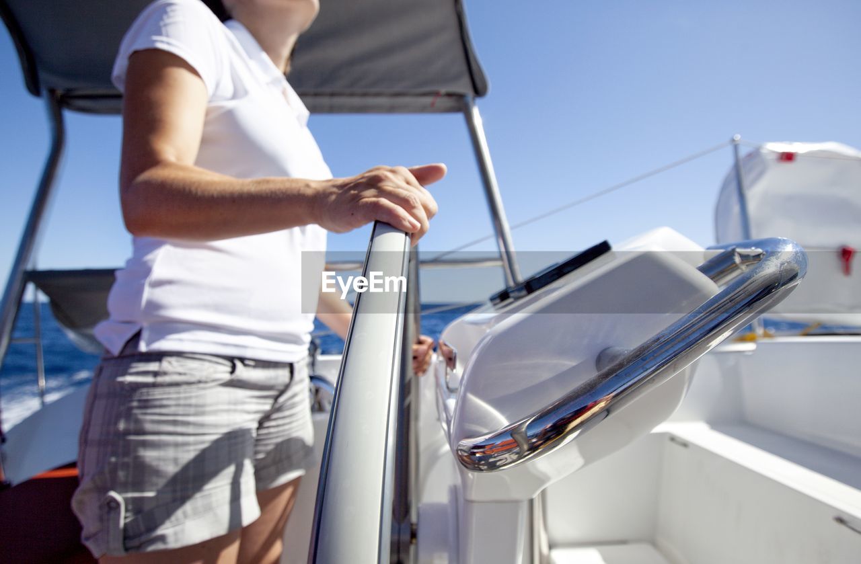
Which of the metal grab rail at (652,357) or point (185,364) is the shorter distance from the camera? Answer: the metal grab rail at (652,357)
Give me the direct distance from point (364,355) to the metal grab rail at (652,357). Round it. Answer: 25 centimeters
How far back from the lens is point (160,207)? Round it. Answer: 55 centimeters
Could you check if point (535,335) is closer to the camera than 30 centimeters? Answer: nope
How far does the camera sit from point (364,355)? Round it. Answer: 33 centimeters
